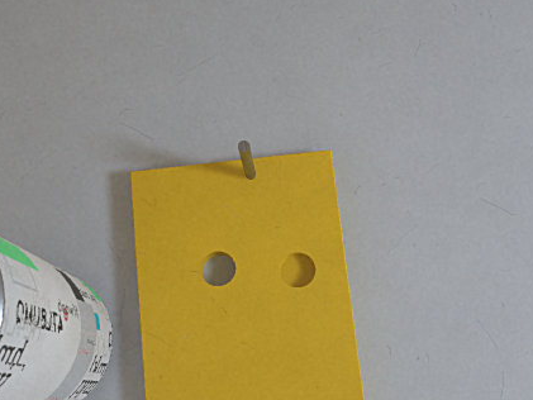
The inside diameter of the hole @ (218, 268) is 1.6 cm.
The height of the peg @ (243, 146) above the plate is 3.7 cm.
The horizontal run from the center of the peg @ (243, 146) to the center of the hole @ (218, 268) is 4.7 cm.
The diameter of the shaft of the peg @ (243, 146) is 0.5 cm.
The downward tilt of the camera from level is 73°.
